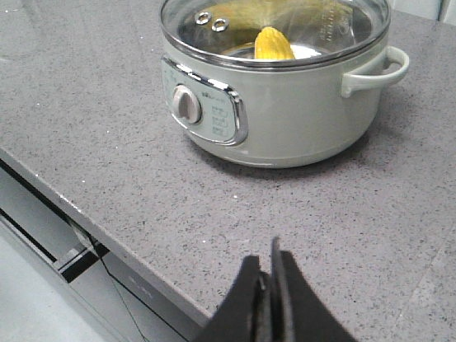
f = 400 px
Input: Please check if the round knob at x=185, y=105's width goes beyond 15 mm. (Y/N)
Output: Y
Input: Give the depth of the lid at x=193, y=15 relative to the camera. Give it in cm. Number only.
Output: 46.9
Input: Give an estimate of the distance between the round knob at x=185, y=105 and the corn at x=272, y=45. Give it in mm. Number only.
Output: 141
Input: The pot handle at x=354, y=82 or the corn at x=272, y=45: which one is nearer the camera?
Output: pot handle
